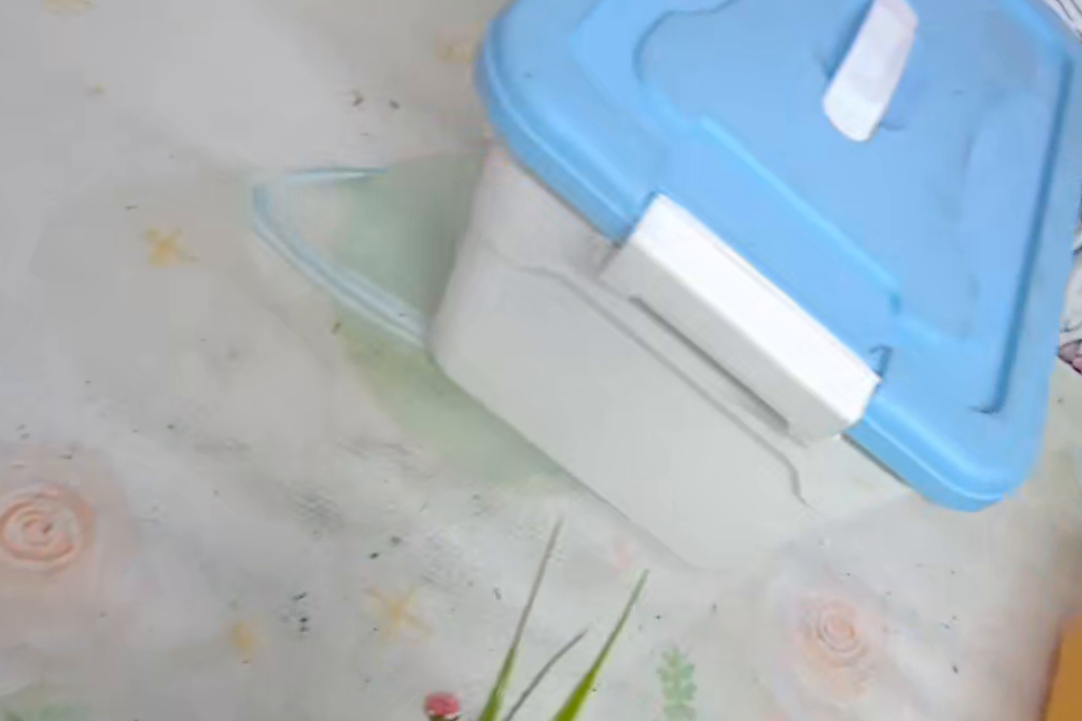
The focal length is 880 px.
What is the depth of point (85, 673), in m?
0.318
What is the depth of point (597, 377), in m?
0.369
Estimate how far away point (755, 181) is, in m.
0.310
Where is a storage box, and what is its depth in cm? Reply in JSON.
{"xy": [756, 285], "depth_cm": 28.6}
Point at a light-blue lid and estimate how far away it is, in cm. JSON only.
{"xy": [660, 56], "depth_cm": 31.1}
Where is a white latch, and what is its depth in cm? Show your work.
Location: (677, 268)
Edge pixels: (630, 233), (857, 420)
Apparent size = √((857 − 630)² + (420 − 233)²) = 294 px
Physical size ≈ 9.2 cm
Distance = focal length × physical size ÷ apparent size = 880 × 9.2 ÷ 294 = 27.5 cm
